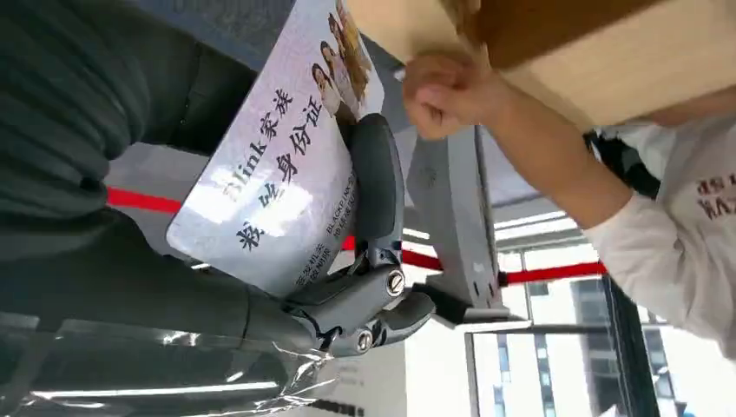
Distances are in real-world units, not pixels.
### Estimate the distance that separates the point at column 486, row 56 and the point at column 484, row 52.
0.3 centimetres

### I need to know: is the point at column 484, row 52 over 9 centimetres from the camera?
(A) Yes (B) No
(A) Yes

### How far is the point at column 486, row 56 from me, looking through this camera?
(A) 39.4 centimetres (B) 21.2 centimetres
(B) 21.2 centimetres

